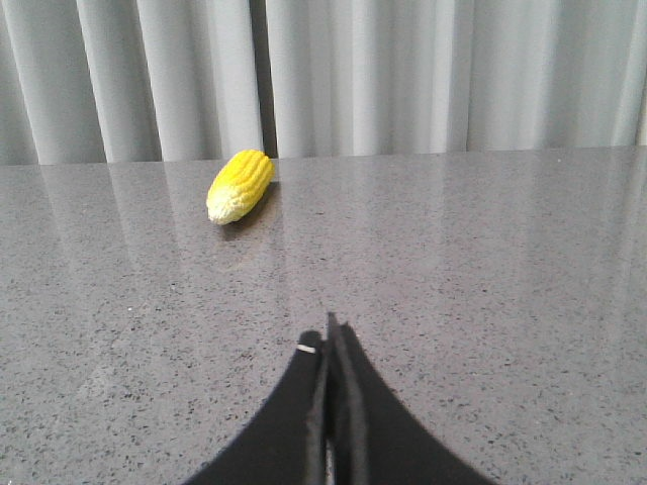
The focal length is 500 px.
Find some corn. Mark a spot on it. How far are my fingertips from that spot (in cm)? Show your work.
Where the fingertips would meet: at (333, 367), depth ≈ 11.7 cm
Corn: at (239, 186), depth ≈ 47.4 cm
Forward = object depth - fingertip depth = 47.4 - 11.7 = 35.7 cm
Right of the fingertips ≈ -8.0 cm
Down from the fingertips ≈ -7.4 cm
Straight-line distance = √(forward² + right² + down²) = √(35.7² + (-8.0)² + (-7.4)²) = 37.3 cm
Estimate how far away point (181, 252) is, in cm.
43.0
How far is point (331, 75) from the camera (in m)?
0.711
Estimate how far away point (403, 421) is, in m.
0.076
